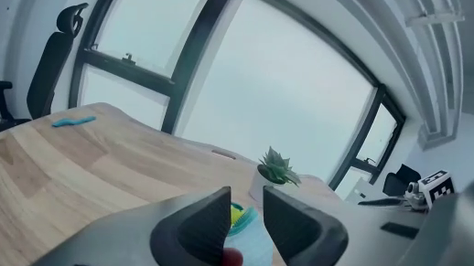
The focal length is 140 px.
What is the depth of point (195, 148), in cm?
57.6
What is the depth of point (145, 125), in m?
0.545
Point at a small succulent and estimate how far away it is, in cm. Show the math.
Position in the image: (274, 167)
Endpoints: (263, 159), (299, 182)
Span in pixels = √((299 - 263)² + (182 - 159)²) = 43 px
True span ≈ 13.9 cm
Depth = focal length × true span / span in pixels = 140 × 13.9 / 43 = 45.3 cm
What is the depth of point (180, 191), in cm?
32.7
